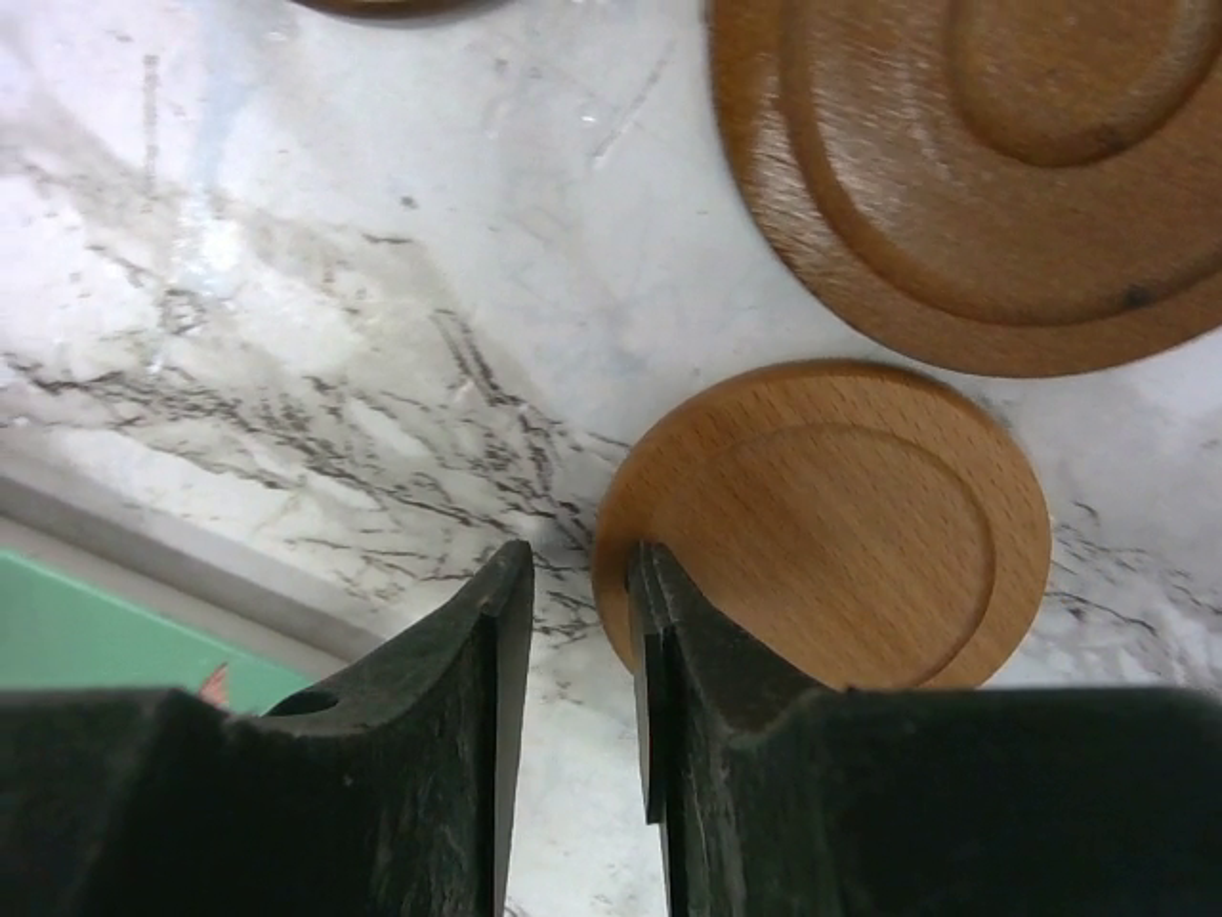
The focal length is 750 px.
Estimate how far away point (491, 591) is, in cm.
11.2
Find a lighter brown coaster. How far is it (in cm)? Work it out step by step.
Pixel: (842, 505)
Edge pixels: (606, 498), (1048, 547)
Apparent size = √((1048 - 606)² + (547 - 498)²) = 445 px
Real size ≈ 8.6 cm
Distance = focal length · real size / apparent size = 750 · 8.6 / 445 = 14.5 cm
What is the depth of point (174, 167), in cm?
13.2
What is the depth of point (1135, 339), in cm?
12.3
